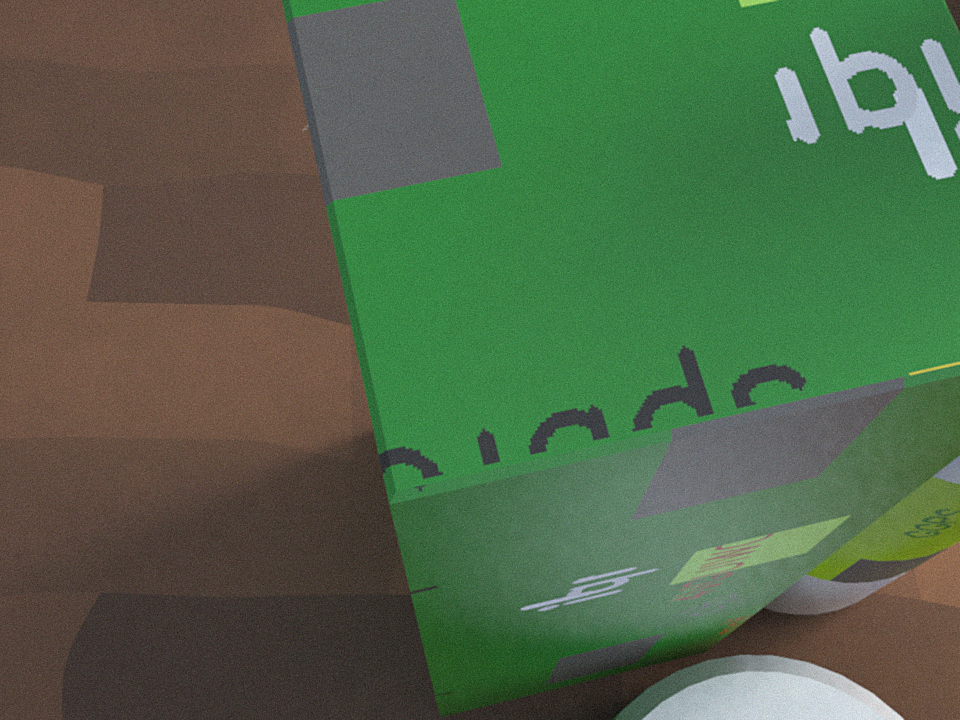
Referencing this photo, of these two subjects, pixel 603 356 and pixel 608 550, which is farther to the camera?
pixel 608 550

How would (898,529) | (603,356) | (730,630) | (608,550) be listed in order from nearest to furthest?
(603,356), (608,550), (898,529), (730,630)

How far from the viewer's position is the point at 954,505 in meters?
0.195

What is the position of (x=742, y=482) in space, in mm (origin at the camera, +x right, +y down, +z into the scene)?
(28, 13, 124)

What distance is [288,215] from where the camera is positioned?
1.091 ft

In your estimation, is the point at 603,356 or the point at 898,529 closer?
the point at 603,356

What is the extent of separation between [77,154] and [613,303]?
0.272 meters

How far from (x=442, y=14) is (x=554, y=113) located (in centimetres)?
1.6

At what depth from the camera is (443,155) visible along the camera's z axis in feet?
0.369

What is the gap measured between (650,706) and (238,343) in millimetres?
145

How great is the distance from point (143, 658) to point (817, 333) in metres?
0.226

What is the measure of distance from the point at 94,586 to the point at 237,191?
116 millimetres

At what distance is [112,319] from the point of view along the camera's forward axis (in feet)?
1.050

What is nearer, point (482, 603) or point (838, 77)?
point (838, 77)

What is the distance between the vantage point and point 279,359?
316 mm

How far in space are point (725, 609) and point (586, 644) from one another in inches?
1.06

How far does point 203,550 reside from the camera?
0.296 m

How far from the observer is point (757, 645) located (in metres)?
0.289

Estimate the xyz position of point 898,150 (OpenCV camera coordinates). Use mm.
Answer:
(40, -20, 113)

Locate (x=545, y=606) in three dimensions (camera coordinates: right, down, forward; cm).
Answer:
(0.9, 3.5, 16.8)

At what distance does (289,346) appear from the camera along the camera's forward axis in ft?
1.042

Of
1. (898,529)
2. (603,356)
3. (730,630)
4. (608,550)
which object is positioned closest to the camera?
(603,356)

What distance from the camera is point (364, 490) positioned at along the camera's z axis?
30.3cm
